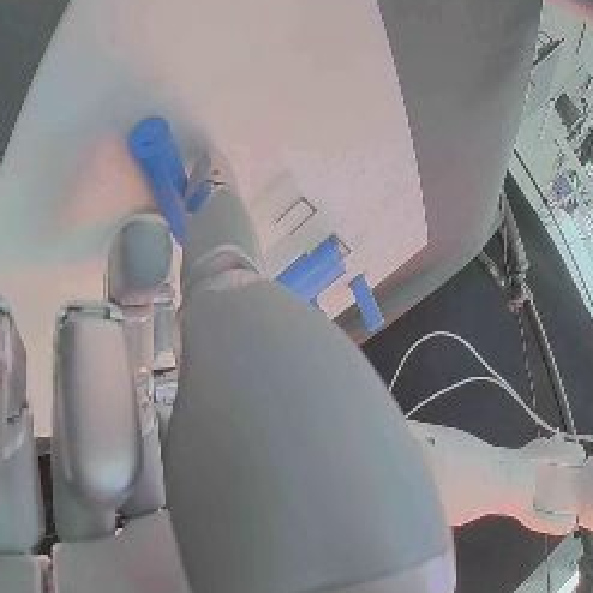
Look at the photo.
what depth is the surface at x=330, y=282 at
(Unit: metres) 0.199
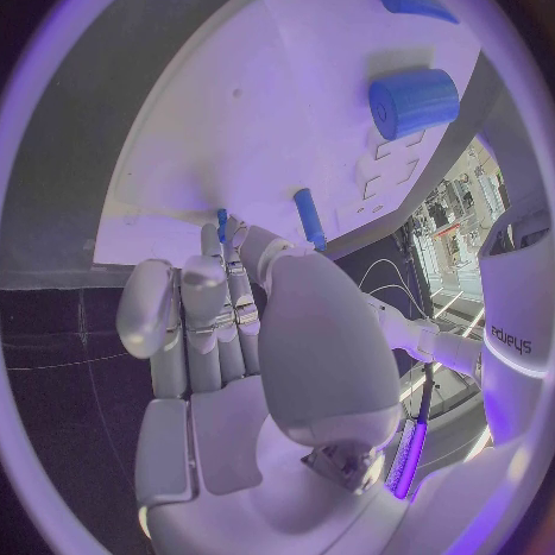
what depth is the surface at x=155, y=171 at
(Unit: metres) 0.075
